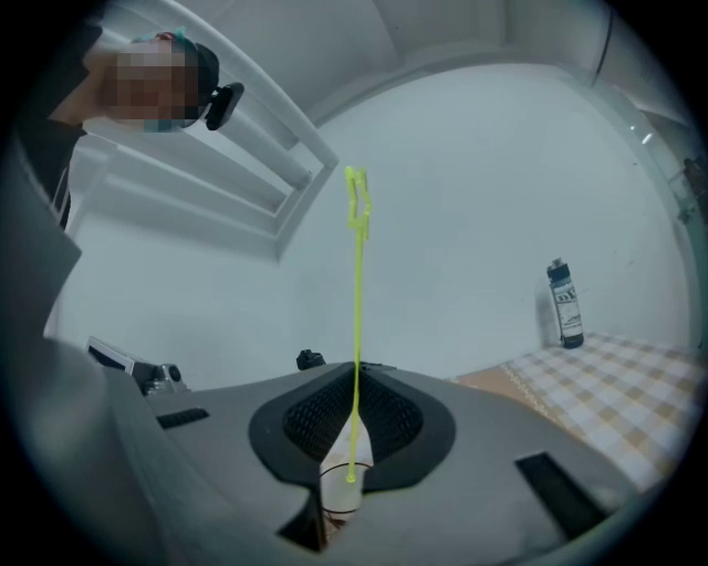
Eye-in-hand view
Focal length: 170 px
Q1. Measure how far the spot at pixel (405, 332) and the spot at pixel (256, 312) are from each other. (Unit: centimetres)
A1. 67.3 centimetres or so.

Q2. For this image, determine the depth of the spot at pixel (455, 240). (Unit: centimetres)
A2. Looks like 53.6 centimetres.

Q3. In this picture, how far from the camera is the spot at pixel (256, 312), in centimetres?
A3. That's 72.5 centimetres.

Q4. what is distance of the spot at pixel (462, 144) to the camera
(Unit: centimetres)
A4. About 54.2 centimetres from the camera.

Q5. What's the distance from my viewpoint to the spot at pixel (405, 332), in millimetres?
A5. The depth is 575 millimetres.

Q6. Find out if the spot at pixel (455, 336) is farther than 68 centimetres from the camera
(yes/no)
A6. No.

